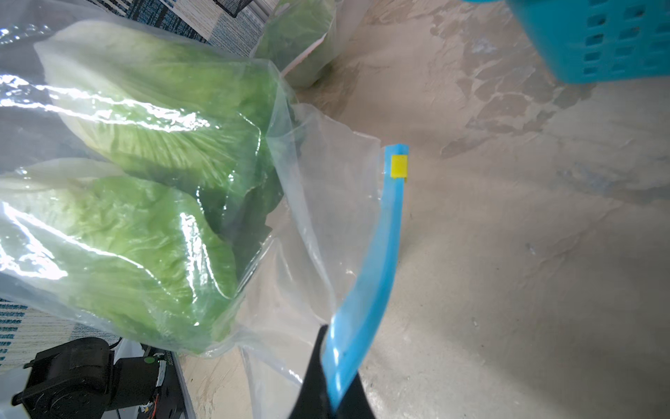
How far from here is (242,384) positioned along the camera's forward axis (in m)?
0.271

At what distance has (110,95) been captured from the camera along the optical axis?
0.412 ft

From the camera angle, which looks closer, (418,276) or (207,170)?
(207,170)

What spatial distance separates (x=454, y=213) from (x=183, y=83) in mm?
195

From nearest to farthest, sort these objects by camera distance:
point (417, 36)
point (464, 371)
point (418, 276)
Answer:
1. point (464, 371)
2. point (418, 276)
3. point (417, 36)

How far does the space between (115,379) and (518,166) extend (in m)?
0.547

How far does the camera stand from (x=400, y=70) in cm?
26.1

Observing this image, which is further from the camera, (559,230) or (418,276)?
(418,276)

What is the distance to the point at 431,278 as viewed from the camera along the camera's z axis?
17.2 centimetres

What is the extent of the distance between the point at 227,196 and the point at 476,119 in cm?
19.4

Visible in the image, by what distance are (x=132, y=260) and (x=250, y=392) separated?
8.08 inches

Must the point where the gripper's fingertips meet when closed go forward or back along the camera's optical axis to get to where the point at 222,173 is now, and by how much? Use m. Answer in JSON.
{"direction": "forward", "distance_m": 0.045}

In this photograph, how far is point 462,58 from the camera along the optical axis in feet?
0.705

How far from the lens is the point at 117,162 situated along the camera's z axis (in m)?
0.131

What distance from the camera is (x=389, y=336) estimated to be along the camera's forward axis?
17.9cm

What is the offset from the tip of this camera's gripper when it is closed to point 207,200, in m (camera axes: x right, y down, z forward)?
(-0.074, -0.055, 0.045)

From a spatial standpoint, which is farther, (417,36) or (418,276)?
(417,36)

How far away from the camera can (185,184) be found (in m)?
0.136

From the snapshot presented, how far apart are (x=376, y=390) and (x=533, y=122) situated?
0.685 feet

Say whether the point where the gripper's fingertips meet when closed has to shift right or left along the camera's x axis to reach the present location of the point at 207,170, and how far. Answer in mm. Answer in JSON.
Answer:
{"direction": "left", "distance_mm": 73}

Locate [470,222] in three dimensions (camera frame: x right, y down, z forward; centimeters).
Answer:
(9.9, 1.0, 16.8)

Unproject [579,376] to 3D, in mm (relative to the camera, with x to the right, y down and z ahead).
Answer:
(122, 77, 116)

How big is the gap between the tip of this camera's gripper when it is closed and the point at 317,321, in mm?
143

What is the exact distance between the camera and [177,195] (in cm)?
13.6

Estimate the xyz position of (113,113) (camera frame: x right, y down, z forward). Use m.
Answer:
(-0.117, -0.047, 0.127)

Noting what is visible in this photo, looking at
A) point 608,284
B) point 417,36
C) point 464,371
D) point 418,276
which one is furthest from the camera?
point 417,36

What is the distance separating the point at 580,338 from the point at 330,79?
13.87 inches
